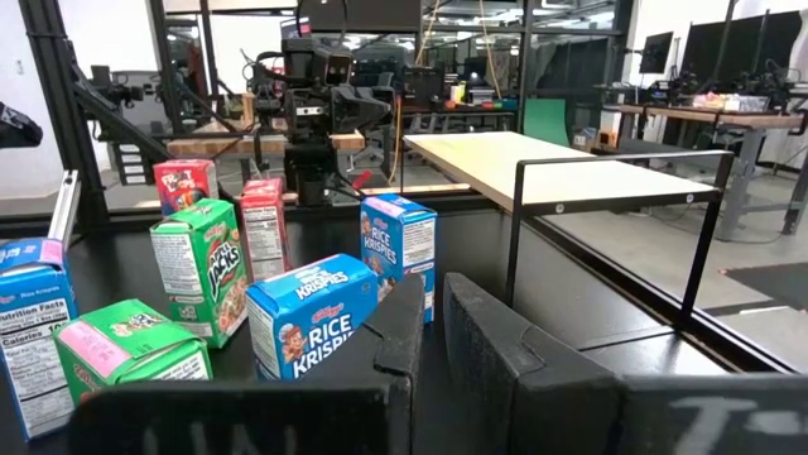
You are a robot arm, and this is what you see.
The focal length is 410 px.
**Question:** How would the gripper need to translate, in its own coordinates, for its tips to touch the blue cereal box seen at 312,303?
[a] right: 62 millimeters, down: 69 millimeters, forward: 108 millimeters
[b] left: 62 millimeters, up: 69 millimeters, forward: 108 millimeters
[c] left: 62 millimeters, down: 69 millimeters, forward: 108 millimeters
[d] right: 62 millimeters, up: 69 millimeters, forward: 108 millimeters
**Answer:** [c] left: 62 millimeters, down: 69 millimeters, forward: 108 millimeters

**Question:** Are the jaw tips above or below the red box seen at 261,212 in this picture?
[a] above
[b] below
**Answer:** [b] below

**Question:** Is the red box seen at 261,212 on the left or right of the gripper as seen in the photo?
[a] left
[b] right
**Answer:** [a] left

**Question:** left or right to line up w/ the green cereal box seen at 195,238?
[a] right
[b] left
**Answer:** [b] left

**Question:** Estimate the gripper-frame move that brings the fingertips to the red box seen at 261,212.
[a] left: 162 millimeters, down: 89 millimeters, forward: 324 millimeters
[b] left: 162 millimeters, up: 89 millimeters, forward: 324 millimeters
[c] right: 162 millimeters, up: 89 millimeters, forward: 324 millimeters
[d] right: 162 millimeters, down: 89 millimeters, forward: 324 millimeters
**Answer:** [a] left: 162 millimeters, down: 89 millimeters, forward: 324 millimeters

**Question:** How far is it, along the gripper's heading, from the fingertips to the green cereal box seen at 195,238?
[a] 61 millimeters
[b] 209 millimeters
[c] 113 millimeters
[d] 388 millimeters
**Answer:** [b] 209 millimeters

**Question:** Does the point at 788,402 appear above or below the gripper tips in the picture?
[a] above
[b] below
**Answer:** [b] below

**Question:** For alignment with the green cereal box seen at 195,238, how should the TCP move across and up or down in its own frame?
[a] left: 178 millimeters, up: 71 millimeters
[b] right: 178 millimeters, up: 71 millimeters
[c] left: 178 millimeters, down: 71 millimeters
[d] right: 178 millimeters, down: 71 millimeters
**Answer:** [c] left: 178 millimeters, down: 71 millimeters

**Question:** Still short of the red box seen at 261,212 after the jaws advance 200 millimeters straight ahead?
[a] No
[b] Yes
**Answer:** [b] Yes

